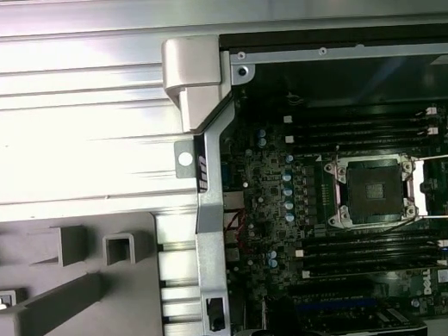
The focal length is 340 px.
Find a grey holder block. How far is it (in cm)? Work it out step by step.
Location: (71, 238)
Edge pixels: (58, 228), (61, 265)
Apparent size = sqrt((61 - 58)^2 + (265 - 228)^2) = 37 px
Actual size ≈ 3.6 cm
Distance from the camera = focal length * actual size / apparent size = 340 * 3.6 / 37 = 33.1 cm
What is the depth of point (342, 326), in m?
0.299
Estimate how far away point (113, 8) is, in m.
0.371
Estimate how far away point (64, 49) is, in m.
0.370
